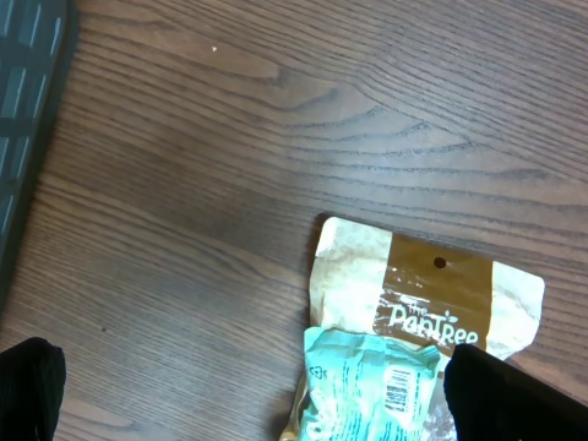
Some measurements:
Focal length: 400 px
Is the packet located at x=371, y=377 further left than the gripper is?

No

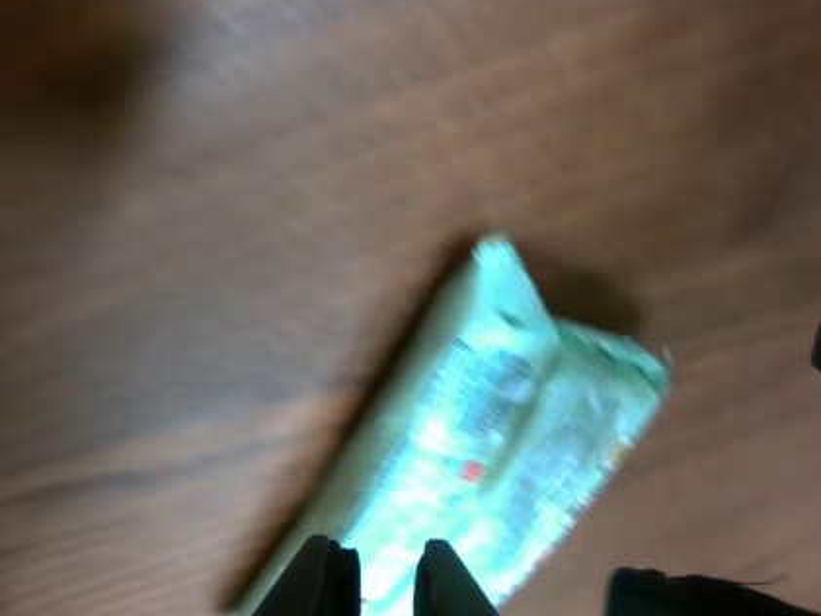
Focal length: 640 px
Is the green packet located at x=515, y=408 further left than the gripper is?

No

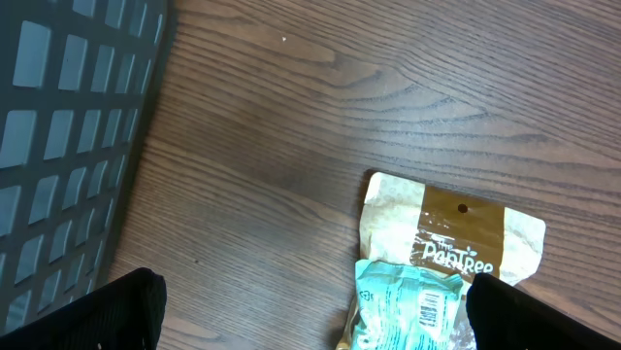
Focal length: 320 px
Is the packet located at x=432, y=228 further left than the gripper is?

No

